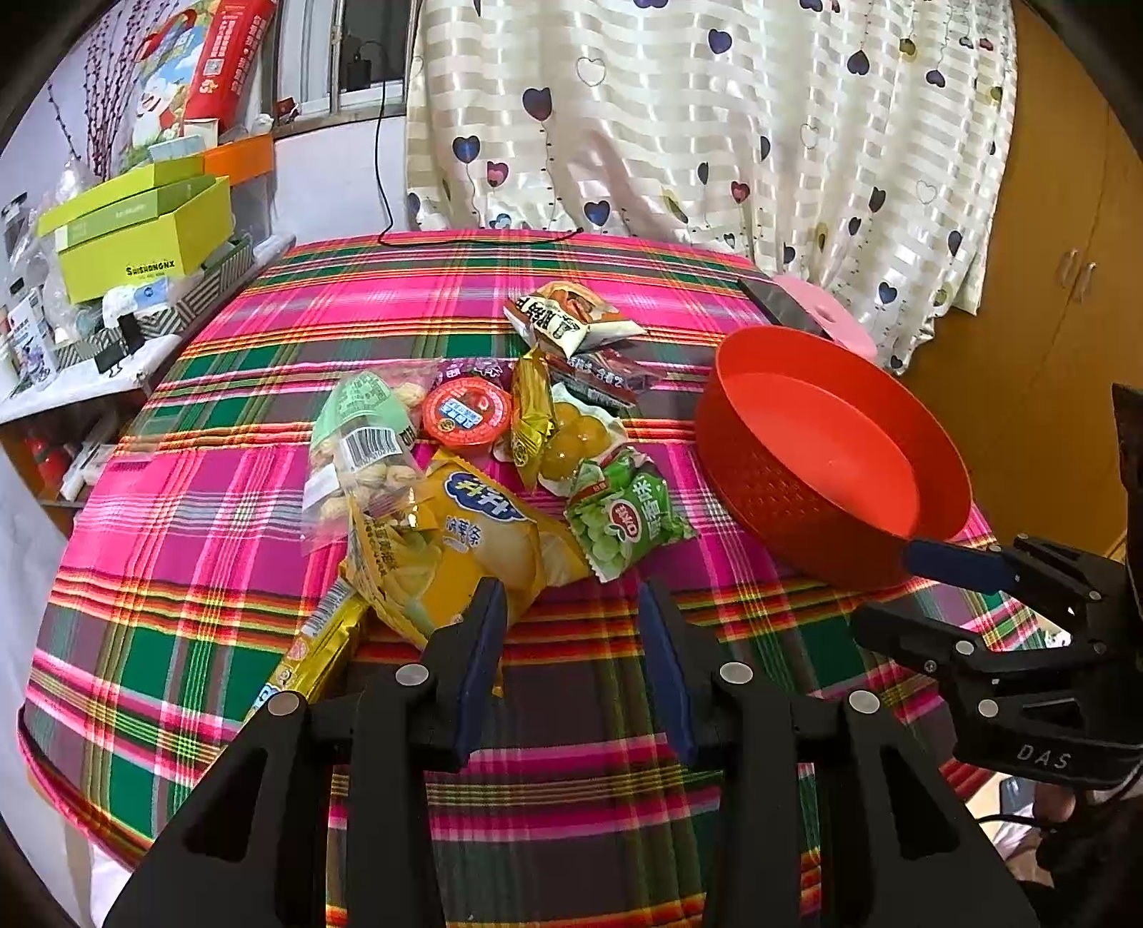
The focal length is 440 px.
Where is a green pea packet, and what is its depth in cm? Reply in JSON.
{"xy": [621, 513], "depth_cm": 19.4}
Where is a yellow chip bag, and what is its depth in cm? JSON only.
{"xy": [418, 572], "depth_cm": 15.8}
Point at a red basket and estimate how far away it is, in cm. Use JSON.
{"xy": [819, 452], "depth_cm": 28.9}
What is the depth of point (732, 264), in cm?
61.4
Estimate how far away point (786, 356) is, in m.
0.33
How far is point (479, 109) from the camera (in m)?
0.49
